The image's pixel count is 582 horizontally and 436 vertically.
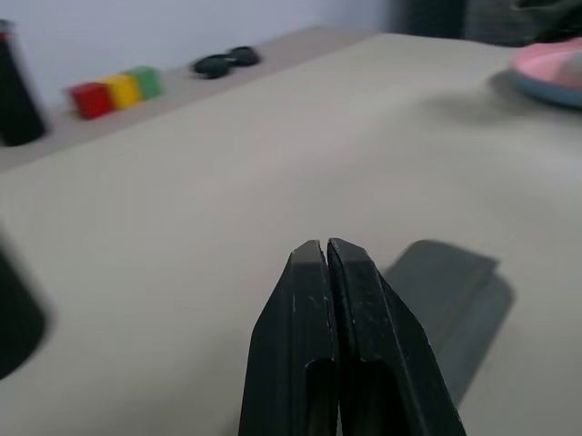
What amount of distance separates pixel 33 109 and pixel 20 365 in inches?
15.15

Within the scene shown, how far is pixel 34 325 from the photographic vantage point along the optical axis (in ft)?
0.654

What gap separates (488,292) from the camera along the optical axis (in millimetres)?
171

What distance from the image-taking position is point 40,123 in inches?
18.24

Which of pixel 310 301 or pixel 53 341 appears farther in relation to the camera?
pixel 53 341

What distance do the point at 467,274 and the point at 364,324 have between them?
0.132 metres

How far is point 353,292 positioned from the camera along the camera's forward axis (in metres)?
0.070

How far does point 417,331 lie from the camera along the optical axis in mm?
64

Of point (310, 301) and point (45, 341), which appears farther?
point (45, 341)

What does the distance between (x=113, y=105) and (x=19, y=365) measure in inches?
16.62

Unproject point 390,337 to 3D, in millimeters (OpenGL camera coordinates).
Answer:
(17, -20, -62)

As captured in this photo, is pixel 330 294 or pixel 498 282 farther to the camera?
pixel 498 282

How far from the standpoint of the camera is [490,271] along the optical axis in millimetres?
177

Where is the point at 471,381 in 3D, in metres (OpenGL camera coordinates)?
(0.078, -0.070, -0.154)

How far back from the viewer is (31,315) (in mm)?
197

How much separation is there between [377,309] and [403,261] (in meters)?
0.128

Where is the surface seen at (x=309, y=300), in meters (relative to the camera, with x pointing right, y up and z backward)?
(0.003, -0.015, -0.069)

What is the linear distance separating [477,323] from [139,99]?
21.55 inches

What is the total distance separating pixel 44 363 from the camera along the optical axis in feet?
0.636

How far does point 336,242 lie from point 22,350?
0.203 metres

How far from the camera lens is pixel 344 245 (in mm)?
86
